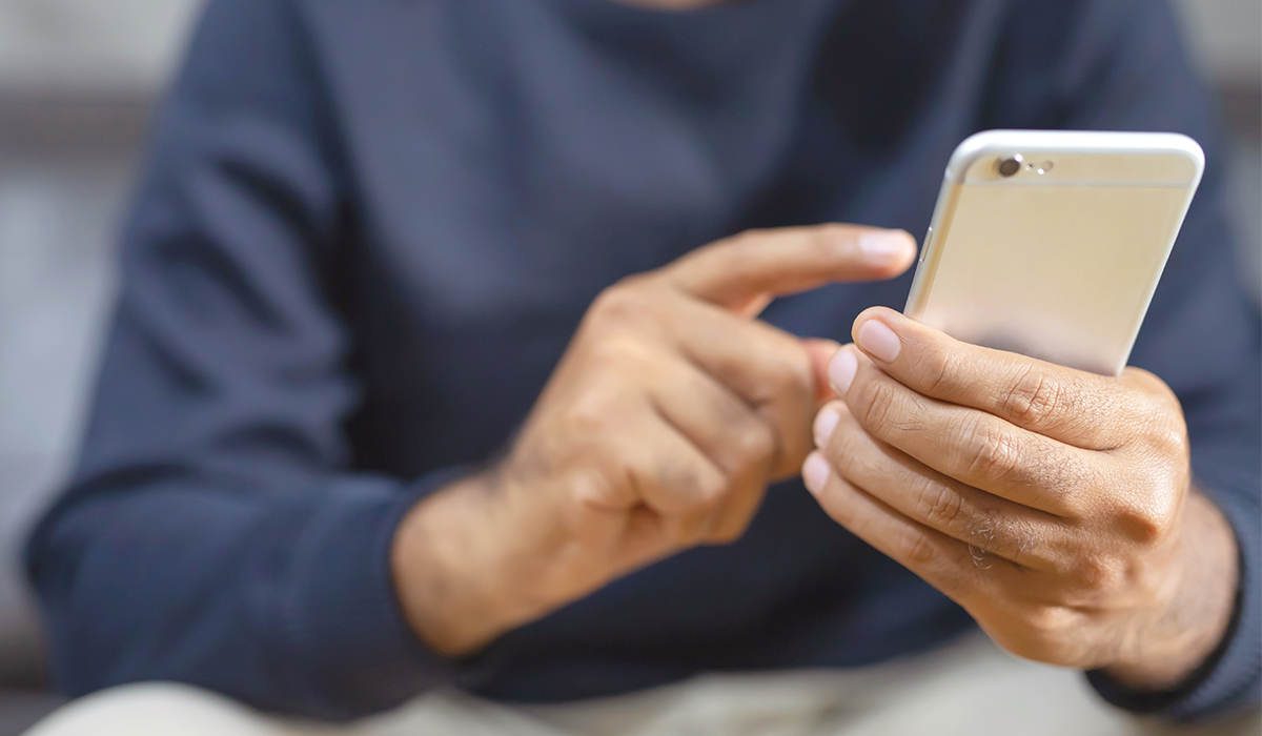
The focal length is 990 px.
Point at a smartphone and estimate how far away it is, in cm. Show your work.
Location: (1055, 241)
Edge pixels: (911, 317), (1204, 158)
Apparent size = sqrt((1204 - 911)^2 + (317 - 158)^2) = 333 px
Actual size ≈ 9.2 cm
Distance = focal length * actual size / apparent size = 990 * 9.2 / 333 = 27.4 cm
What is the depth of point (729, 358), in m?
0.385
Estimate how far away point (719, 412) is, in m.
0.388
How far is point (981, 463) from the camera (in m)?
0.262
